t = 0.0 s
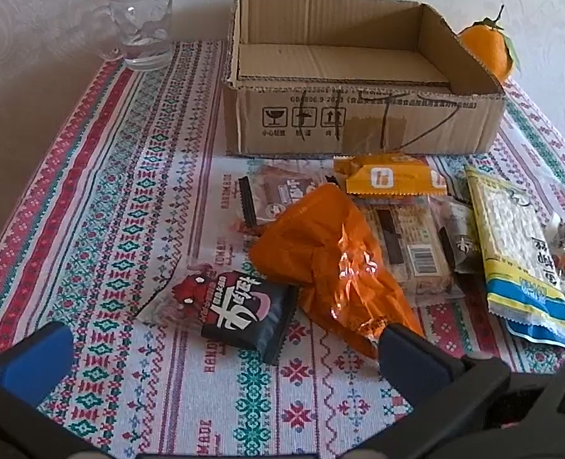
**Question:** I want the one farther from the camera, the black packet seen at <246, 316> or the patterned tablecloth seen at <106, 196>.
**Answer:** patterned tablecloth

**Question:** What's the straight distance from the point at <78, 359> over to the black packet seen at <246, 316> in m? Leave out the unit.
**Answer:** 0.11

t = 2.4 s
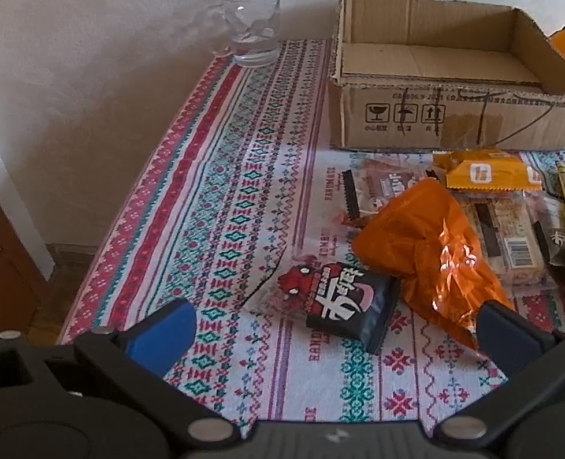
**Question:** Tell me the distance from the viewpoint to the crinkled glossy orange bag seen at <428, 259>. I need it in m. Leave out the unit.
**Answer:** 0.25

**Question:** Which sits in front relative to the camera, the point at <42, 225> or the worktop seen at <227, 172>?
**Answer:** worktop seen at <227, 172>

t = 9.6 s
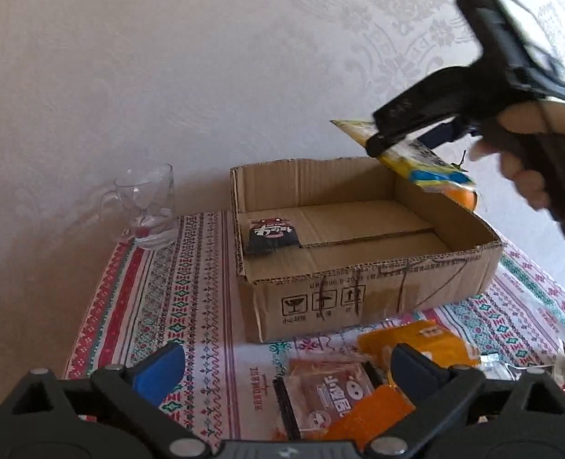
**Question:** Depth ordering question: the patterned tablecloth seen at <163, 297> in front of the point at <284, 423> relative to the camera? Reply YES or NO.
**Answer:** NO

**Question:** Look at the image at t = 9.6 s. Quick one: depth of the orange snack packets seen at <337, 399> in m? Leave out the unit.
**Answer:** 0.20

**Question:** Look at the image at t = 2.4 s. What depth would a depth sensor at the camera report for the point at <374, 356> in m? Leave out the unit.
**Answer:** 0.24

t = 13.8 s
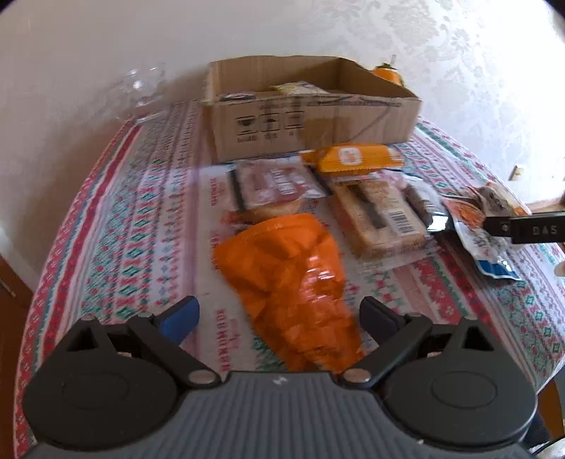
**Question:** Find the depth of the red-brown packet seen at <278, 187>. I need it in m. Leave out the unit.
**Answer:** 0.19

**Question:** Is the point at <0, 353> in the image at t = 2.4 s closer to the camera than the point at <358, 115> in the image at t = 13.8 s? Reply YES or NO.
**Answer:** YES

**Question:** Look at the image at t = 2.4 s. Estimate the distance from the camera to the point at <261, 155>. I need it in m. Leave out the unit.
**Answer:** 0.38

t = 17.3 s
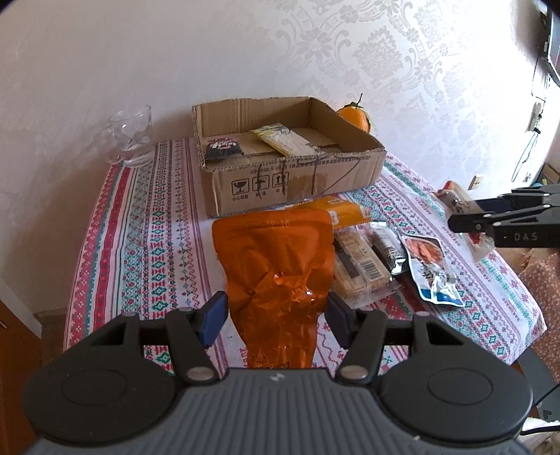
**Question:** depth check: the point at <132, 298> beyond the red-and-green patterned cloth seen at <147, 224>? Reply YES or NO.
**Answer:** NO

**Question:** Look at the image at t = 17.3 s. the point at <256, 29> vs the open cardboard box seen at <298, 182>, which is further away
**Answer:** point at <256, 29>

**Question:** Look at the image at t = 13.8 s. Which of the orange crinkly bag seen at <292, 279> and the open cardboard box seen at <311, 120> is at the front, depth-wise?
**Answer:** orange crinkly bag

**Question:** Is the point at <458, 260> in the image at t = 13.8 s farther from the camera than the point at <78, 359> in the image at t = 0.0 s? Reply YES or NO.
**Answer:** NO

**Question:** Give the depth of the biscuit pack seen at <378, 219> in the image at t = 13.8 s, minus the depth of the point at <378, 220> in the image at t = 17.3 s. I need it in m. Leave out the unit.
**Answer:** -0.15

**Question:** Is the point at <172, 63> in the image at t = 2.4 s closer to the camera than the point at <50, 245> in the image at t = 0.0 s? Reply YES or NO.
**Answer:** NO

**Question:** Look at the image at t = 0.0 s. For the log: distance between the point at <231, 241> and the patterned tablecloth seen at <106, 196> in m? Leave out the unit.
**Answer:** 0.12

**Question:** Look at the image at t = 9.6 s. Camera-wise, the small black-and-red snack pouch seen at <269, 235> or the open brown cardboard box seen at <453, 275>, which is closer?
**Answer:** open brown cardboard box

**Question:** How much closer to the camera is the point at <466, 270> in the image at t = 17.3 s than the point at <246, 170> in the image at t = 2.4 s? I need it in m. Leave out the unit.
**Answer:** 0.11

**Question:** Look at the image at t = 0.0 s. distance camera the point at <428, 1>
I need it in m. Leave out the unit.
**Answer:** 0.56

